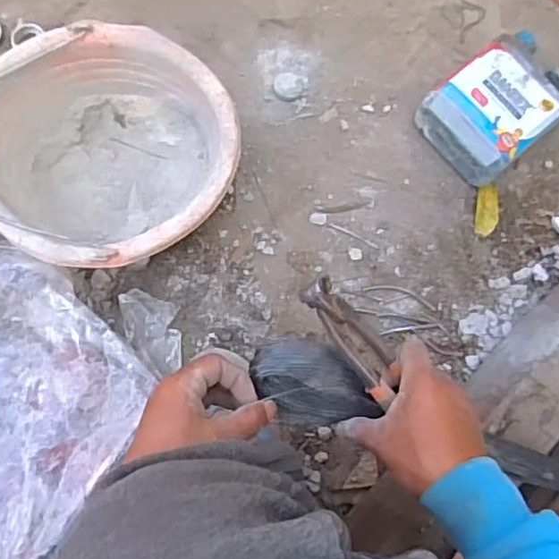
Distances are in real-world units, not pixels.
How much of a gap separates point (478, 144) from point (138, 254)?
1.347 feet

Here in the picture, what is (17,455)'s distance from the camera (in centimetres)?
66.0

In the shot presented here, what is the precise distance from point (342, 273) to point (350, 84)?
24.8 centimetres

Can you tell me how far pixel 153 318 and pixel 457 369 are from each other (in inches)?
14.33

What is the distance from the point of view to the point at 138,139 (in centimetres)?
74.5

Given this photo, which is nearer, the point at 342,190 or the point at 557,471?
the point at 557,471

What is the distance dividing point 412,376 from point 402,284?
0.311m

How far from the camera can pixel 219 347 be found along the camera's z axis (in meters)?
0.750

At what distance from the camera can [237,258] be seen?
77.0 centimetres

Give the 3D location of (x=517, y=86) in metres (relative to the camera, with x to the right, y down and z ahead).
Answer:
(0.279, -0.226, 0.747)

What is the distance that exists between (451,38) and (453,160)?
0.597ft

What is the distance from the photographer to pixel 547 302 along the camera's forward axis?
2.407 ft

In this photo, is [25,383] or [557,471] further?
[25,383]

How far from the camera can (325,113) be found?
31.85 inches

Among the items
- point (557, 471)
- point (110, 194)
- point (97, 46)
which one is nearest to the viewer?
point (557, 471)

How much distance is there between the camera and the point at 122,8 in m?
0.838

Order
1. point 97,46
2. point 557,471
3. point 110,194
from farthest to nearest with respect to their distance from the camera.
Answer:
point 110,194 > point 97,46 > point 557,471

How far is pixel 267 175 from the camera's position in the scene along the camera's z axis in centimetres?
79.5

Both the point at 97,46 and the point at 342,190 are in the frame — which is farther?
the point at 342,190

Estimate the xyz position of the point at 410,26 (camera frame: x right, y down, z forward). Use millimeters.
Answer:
(172, -330, 842)

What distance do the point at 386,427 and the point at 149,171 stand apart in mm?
435

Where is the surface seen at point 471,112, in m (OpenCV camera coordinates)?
(0.224, -0.194, 0.742)

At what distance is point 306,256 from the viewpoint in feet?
2.545
